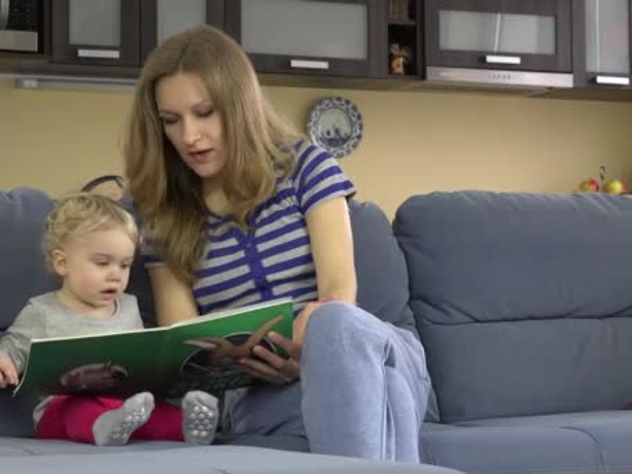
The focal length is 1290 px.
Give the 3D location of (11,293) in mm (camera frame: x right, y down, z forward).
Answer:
(-567, 105, 2399)

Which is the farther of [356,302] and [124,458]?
[356,302]

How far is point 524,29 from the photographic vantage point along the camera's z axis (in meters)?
5.32

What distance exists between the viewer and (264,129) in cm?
238

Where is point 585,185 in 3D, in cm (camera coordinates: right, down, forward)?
(121, -23, 574)

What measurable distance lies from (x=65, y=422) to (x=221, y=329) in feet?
1.19

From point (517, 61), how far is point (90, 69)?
1743 millimetres

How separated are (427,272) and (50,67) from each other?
92.9 inches

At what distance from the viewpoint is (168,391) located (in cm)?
216

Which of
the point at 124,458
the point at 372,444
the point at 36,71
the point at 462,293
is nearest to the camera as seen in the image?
the point at 124,458

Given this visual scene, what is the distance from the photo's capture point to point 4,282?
2.40m

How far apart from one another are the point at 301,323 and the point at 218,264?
0.23 m

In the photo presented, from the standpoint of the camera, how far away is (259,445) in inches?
81.6

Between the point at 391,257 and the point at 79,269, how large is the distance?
0.78 metres

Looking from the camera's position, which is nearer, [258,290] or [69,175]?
[258,290]

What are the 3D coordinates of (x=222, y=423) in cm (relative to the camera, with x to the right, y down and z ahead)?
(-17, 34, 232)

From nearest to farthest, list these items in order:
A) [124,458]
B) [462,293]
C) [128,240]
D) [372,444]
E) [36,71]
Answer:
[124,458] < [372,444] < [128,240] < [462,293] < [36,71]

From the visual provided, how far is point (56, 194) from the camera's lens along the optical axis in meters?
4.99

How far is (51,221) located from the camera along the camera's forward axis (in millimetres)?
2307

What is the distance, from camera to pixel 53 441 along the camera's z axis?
2.12 meters

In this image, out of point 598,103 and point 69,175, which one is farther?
point 598,103

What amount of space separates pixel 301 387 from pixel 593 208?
1260 millimetres

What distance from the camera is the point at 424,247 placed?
2864mm
